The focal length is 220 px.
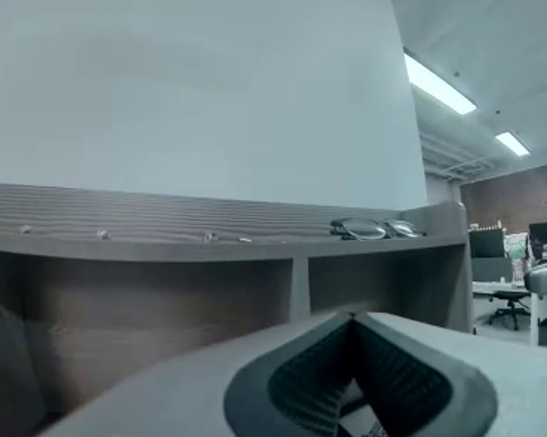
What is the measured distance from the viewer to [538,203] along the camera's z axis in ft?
7.457

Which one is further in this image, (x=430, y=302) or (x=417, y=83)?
(x=417, y=83)

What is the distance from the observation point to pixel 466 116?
1922 millimetres

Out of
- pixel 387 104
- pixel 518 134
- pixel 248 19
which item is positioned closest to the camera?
pixel 248 19

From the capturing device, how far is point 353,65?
1.205ft

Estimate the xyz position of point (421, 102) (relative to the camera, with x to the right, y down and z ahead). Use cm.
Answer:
(163.1, -136.5, 198.2)

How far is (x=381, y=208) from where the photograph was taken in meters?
0.348

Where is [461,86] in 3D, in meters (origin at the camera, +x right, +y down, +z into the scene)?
(1.883, -1.429, 1.551)

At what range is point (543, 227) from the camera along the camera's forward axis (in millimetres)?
2083

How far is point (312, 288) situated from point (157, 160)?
0.247 metres

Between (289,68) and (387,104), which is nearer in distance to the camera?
(289,68)

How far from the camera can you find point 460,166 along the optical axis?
3.328 m

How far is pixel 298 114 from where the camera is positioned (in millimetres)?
320

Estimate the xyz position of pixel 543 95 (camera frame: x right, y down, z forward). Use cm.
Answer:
(296.4, -145.7, 110.4)

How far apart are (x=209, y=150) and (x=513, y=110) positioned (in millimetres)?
3543

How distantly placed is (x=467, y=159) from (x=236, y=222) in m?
4.637

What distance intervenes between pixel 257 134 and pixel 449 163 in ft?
15.402

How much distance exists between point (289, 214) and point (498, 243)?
2320 millimetres

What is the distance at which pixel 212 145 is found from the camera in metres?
0.280

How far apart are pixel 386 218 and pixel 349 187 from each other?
85 millimetres

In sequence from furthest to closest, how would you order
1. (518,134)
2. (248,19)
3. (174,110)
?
(518,134), (248,19), (174,110)

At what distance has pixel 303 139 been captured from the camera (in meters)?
0.318

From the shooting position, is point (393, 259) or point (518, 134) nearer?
point (393, 259)
